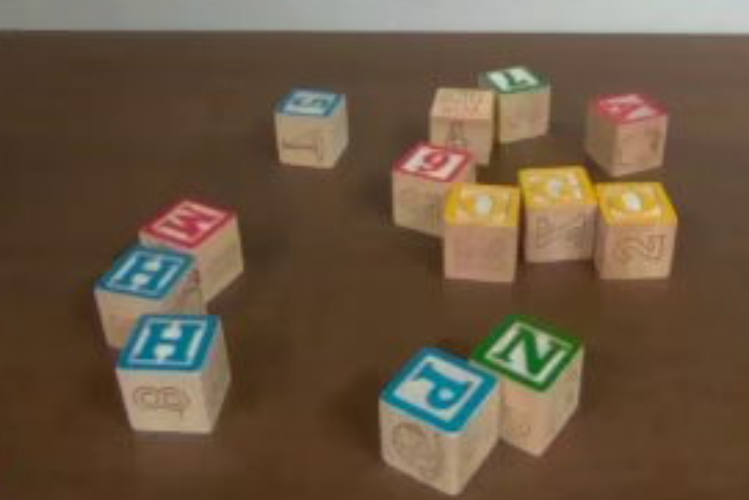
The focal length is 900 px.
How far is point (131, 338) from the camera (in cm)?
31.7
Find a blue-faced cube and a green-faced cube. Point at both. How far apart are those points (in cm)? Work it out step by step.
Blue-faced cube: pixel (175, 374), depth ≈ 30.3 cm
Green-faced cube: pixel (529, 352), depth ≈ 30.9 cm
Difference in the image plane ≈ 12.0 cm
Depth difference = 30.9 − 30.3 = 0.6 cm
Distance = √(difference in the image plane² + depth difference²) = √(12.0² + 0.6²) = 12.0 cm
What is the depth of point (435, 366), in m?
0.304
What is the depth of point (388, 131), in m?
0.508
